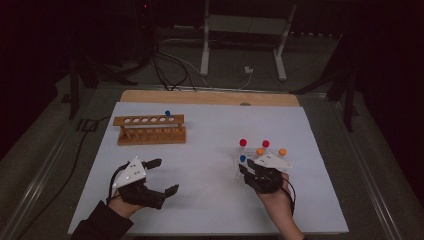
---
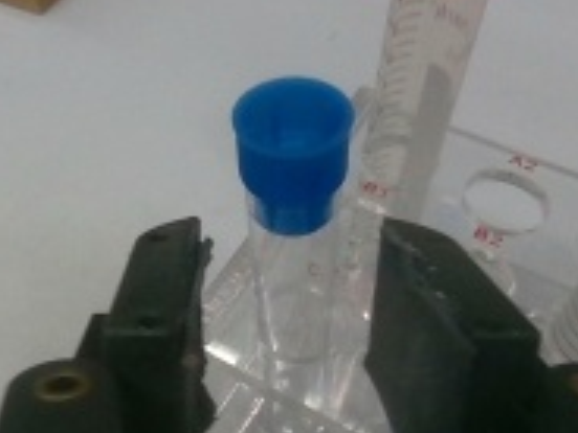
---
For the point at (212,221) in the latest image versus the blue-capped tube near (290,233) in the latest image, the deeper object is the point at (212,221) in the latest image.
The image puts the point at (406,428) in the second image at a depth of 91 millimeters.
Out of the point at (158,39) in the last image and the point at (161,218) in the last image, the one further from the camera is the point at (158,39) in the last image.
